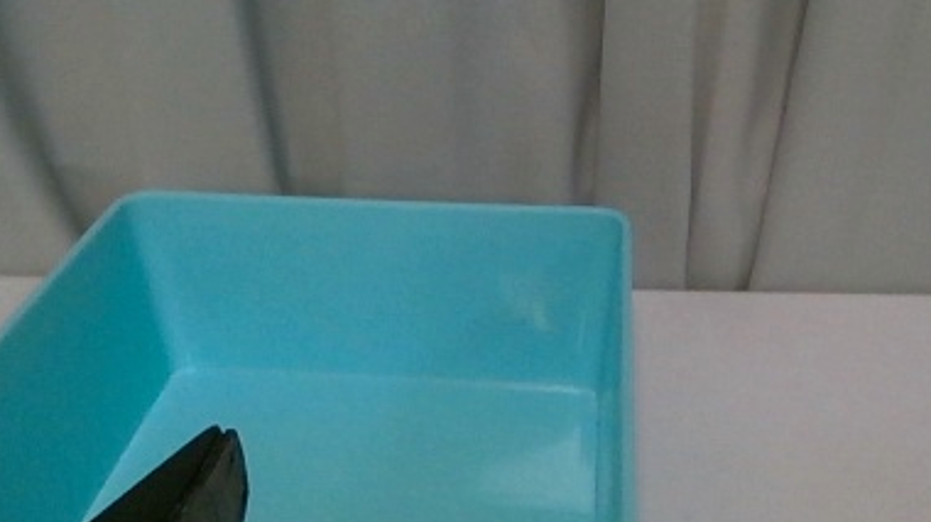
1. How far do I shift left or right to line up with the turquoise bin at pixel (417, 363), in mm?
left by 66 mm
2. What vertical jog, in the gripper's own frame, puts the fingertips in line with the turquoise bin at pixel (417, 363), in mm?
down by 233 mm
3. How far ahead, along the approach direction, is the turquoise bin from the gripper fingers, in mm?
around 312 mm
